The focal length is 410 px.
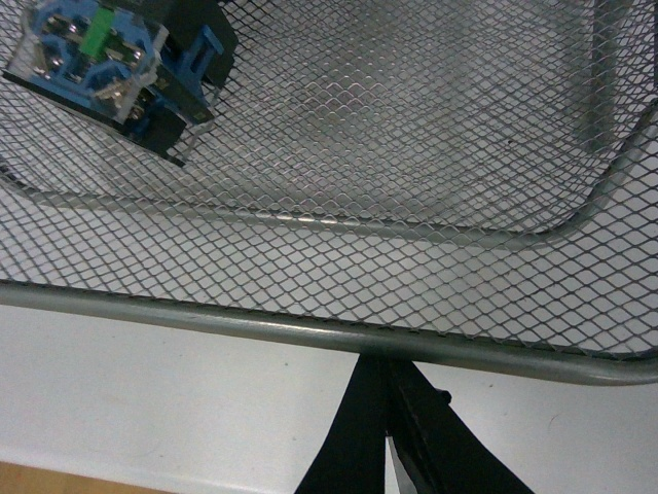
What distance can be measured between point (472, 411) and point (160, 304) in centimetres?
14.3

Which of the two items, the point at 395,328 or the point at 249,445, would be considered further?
the point at 249,445

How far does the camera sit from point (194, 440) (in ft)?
0.62

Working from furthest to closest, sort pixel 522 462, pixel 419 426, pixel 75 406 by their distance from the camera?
pixel 75 406
pixel 522 462
pixel 419 426

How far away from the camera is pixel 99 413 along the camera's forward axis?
0.20 meters

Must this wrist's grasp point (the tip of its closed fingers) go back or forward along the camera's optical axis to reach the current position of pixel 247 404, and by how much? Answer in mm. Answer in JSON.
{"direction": "forward", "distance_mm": 89}

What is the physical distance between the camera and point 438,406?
2.90 inches

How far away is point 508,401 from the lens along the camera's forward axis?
0.17 m

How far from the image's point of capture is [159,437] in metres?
0.19

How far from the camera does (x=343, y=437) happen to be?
0.223ft

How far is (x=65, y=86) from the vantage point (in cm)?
9.1

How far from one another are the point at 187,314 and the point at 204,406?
125 millimetres

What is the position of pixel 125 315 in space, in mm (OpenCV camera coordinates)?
(-44, 14, 88)

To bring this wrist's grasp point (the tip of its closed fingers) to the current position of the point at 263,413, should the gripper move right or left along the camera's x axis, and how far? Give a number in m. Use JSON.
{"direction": "left", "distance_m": 0.038}

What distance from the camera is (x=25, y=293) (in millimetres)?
93

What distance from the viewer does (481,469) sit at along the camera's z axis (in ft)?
0.20

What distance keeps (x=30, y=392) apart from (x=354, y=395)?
21.0cm

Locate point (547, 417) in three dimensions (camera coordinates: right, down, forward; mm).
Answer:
(92, 69, 170)

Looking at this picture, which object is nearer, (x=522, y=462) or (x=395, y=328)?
(x=395, y=328)

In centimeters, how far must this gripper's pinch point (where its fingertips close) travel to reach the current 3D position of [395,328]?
1.6

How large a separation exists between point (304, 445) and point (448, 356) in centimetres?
12.4

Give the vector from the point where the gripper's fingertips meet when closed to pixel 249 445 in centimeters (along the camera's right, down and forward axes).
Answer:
(-4.4, 6.6, 8.5)

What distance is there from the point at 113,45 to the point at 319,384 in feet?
0.49

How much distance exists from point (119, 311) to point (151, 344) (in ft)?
0.42

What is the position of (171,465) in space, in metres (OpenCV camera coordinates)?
(-0.074, 0.099, 0.189)

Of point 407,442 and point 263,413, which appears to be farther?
point 263,413

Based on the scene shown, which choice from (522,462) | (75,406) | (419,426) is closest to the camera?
(419,426)
